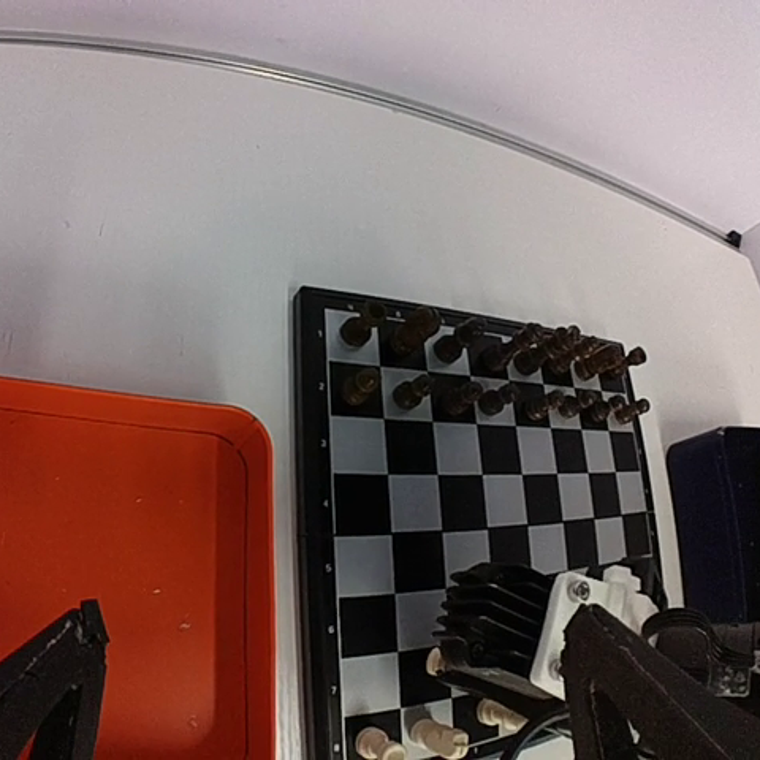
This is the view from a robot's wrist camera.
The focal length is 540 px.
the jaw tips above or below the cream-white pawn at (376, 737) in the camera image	above
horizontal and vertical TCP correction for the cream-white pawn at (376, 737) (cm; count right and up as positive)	[2.1, -17.1]
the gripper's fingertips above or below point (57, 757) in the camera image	above
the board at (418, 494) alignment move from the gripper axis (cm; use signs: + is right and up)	[4.6, -9.8]
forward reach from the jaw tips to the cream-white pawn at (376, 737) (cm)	6.4
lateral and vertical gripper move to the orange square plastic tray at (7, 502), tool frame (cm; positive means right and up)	[-15.9, -6.6]
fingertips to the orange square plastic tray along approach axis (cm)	11.3
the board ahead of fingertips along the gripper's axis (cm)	17.2
